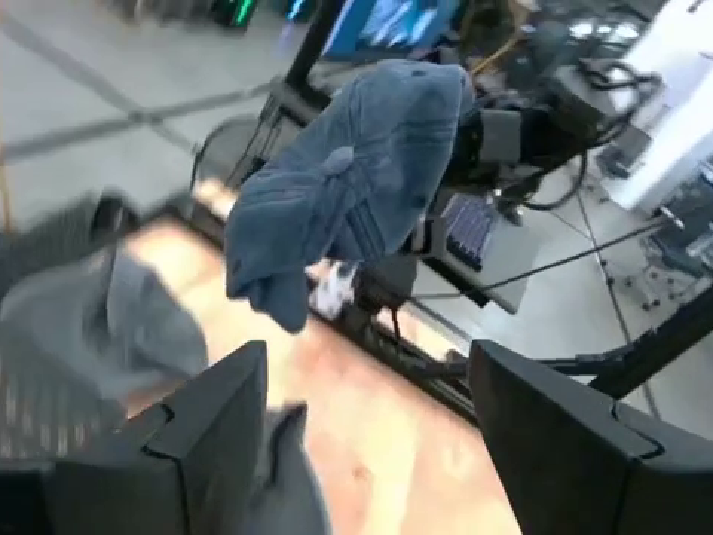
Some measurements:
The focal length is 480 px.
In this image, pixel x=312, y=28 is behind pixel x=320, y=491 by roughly 0.56 m.
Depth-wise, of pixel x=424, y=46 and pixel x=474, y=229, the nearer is pixel x=474, y=229.
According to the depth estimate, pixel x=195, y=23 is 4.57 m from the camera.
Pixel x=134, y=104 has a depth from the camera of 2.82 m.
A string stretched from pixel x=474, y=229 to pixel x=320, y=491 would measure 0.86 m.
